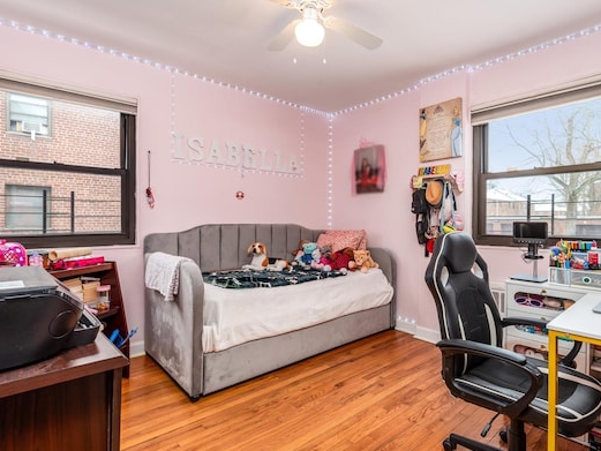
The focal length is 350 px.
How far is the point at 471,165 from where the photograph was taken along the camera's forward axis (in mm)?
3095

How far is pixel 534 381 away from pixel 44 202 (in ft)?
10.9

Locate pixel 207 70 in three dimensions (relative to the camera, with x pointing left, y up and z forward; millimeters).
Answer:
(842, 1411, 3241)

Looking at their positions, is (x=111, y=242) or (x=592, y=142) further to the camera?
(x=111, y=242)

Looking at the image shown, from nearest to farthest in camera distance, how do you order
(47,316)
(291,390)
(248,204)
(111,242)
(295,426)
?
(47,316) < (295,426) < (291,390) < (111,242) < (248,204)

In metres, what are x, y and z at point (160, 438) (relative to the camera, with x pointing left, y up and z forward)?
(0.73, -1.12, 1.93)

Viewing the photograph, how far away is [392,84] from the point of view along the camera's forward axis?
3.45 metres

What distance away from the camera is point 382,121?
382 centimetres

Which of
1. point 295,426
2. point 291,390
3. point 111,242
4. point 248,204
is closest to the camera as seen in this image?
point 295,426

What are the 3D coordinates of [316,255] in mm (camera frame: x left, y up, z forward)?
(-179, -313, 3695)

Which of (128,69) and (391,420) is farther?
(128,69)

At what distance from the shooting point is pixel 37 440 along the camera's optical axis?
0.83 m

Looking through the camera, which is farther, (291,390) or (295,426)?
(291,390)

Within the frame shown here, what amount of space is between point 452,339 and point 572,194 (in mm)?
1946

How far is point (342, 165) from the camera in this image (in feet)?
14.1

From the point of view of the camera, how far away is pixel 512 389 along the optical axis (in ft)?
4.60

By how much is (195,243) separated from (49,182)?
119cm

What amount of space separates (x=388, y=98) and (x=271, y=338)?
276 centimetres

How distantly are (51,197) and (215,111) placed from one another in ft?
5.08

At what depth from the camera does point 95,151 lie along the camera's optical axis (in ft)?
9.91

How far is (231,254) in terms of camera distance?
3545mm

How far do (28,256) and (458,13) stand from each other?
3.19 metres

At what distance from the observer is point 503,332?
2034 millimetres
